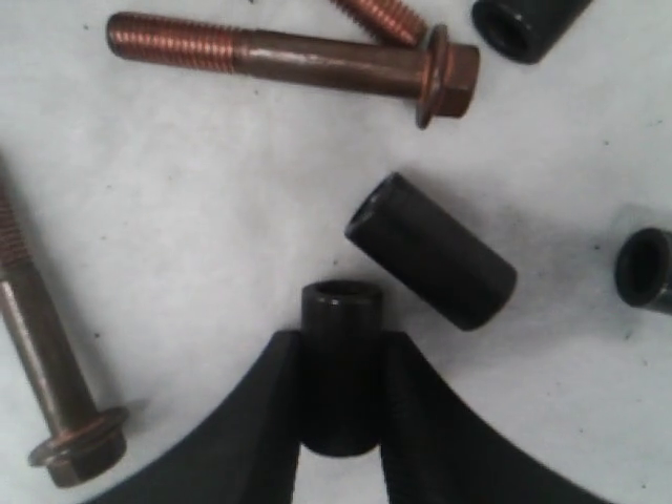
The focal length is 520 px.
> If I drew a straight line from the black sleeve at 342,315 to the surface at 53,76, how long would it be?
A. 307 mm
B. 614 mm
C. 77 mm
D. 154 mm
C. 77 mm
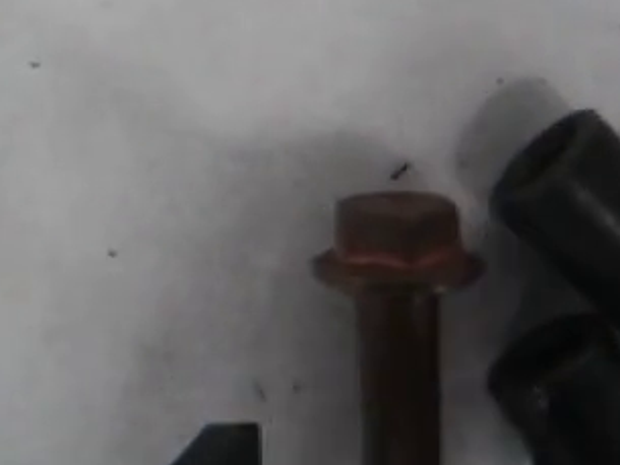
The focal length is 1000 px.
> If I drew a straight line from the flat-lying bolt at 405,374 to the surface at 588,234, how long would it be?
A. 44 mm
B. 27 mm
B. 27 mm
